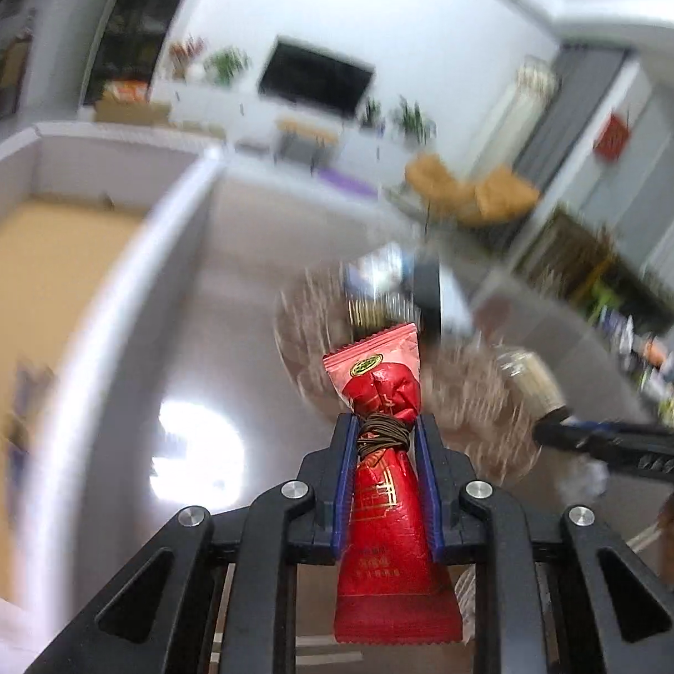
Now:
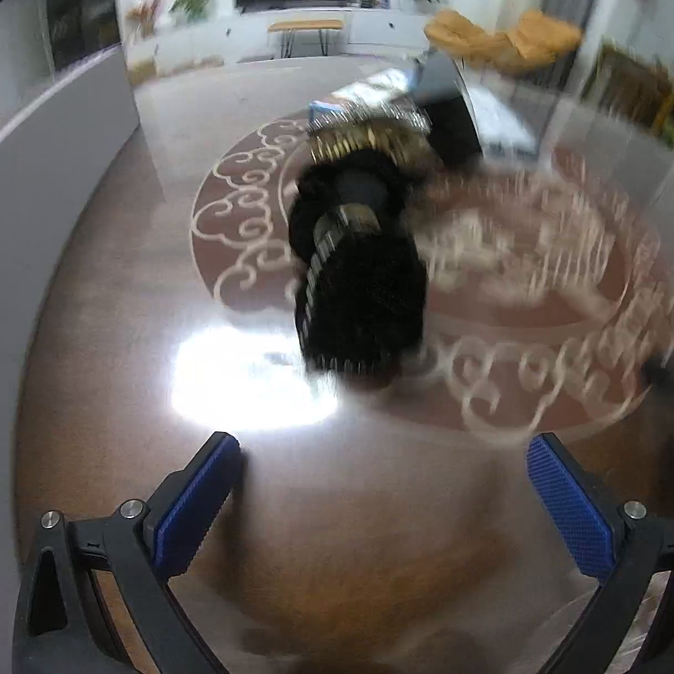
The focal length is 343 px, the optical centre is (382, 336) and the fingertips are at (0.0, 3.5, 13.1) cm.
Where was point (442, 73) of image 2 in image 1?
[435, 280]
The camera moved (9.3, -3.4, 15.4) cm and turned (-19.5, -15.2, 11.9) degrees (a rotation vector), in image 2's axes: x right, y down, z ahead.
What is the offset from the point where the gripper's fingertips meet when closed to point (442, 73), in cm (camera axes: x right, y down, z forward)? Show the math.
In image 1: (435, 280)
Lens distortion: too large to triangulate
Depth by eye ≈ 20.4 cm
Right of the camera ≈ 4.7 cm
Down from the camera ≈ -20.4 cm
Offset = (right, down, depth) − fingertips = (4.7, -20.4, 20.4) − (0.0, 3.5, 13.1) = (4.7, -23.9, 7.3) cm
If I closed now, would that point be between the fingertips? no
